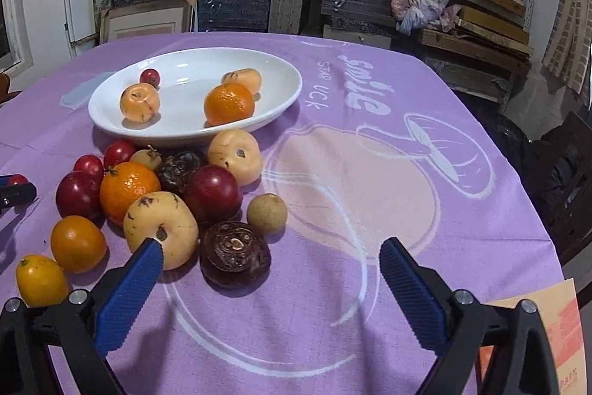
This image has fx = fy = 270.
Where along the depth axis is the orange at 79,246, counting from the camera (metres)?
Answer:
About 0.126 metres
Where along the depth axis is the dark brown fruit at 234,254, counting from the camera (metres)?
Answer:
About 0.142 metres
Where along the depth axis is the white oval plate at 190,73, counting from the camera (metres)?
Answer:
About 0.377 metres
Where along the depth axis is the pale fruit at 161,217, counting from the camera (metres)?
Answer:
About 0.137 metres
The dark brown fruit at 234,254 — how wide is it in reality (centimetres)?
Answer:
About 4.0 centimetres
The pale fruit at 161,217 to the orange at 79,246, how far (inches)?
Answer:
About 2.4 inches
